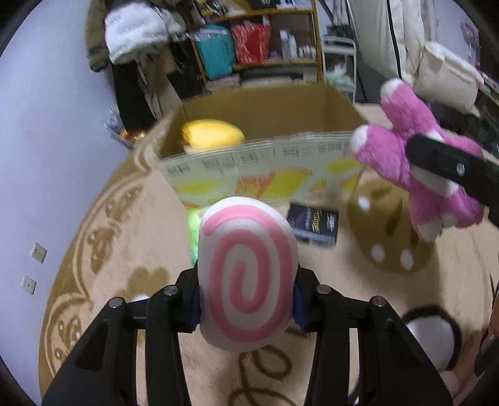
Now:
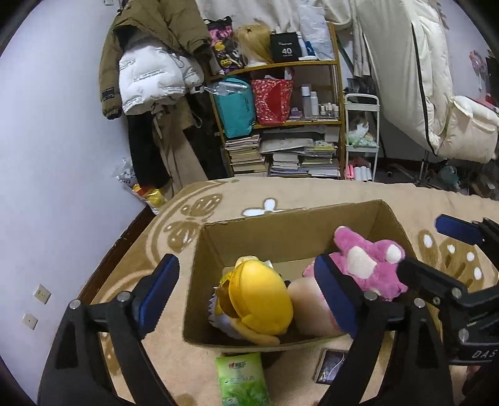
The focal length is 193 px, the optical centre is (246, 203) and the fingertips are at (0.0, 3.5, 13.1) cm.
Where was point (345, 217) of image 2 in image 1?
[300, 95]
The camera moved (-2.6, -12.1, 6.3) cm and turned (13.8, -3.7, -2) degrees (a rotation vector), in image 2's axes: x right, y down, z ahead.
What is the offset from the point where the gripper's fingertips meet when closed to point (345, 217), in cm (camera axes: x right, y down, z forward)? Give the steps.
Match in image 1: (300, 95)
Lens distortion: too large to triangulate
Depth by eye ≈ 23.0 cm
Right of the camera ≈ 12.9 cm
Down from the camera ≈ 1.8 cm
Offset = (right, down, depth) - fingertips = (12.9, 1.8, 23.0) - (0.0, 3.5, 13.1) = (12.9, -1.7, 9.9) cm
Is that point where the fingertips would close? no
